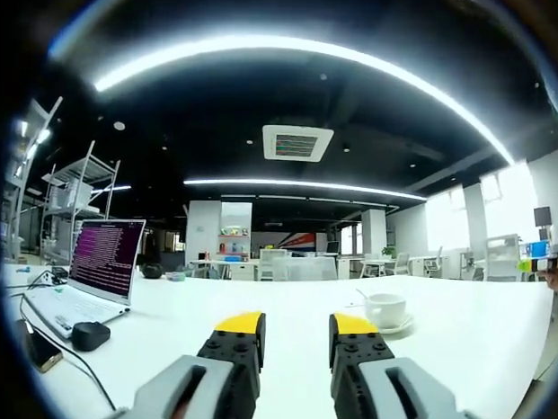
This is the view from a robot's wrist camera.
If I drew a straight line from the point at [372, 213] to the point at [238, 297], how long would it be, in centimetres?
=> Estimated: 634cm.
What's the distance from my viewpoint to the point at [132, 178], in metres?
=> Its depth is about 3.62m.
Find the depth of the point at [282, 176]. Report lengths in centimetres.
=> Depth: 406cm.
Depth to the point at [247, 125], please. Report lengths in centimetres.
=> It's about 247cm away.
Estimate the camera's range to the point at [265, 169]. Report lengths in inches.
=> The camera is 148in from the point at [265, 169].
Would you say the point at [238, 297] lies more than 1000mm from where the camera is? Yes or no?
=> no
